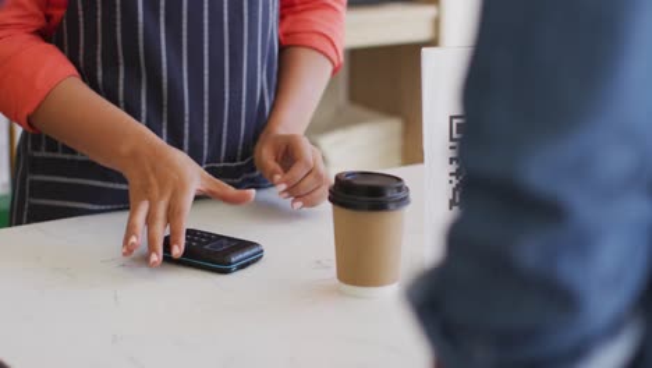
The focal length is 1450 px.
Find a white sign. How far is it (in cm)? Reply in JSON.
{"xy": [442, 140], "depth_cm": 150.3}
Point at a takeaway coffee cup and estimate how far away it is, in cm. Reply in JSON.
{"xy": [368, 230], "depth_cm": 141.2}
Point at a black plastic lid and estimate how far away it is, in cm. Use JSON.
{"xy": [369, 191], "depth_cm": 140.6}
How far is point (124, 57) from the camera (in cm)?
172.4
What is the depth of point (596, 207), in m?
0.841
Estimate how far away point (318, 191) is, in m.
1.662
